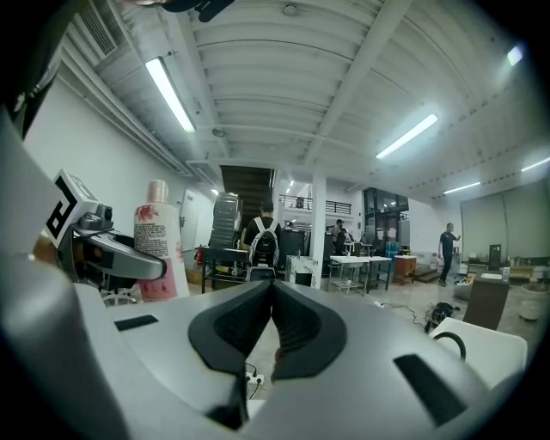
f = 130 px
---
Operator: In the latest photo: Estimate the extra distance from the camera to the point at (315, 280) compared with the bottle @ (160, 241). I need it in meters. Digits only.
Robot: 1.83
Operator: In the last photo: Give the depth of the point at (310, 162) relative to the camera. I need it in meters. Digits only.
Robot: 2.69
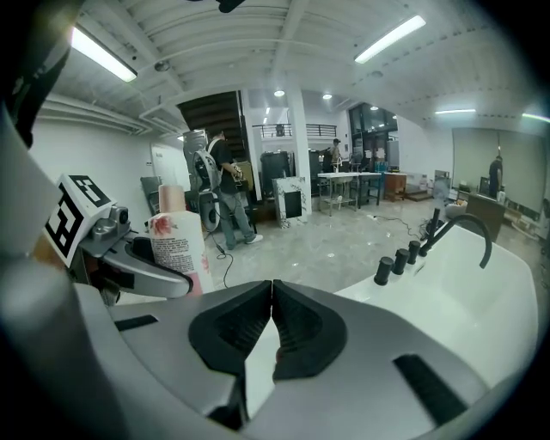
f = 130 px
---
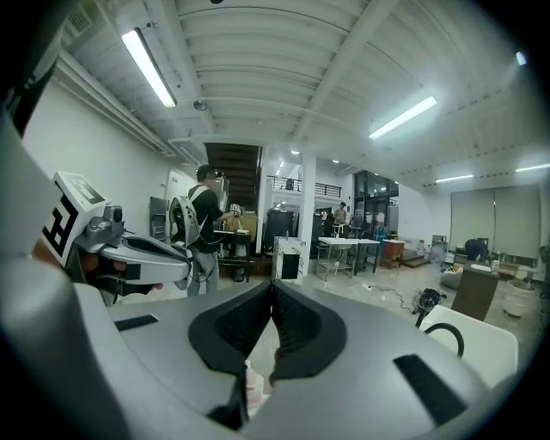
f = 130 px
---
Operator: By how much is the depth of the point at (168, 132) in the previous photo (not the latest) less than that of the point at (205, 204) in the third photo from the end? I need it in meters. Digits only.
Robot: 2.23
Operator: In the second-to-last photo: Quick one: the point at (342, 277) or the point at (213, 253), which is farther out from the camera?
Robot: point at (213, 253)
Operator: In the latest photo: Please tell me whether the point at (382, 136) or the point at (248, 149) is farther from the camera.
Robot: point at (248, 149)
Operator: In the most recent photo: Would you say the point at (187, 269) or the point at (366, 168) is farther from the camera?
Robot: point at (366, 168)
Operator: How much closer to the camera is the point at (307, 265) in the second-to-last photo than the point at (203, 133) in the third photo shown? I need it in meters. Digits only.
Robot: 1.10
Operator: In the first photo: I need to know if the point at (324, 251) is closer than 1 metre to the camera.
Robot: Nope
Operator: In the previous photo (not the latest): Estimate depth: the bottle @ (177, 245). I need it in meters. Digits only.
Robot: 0.12
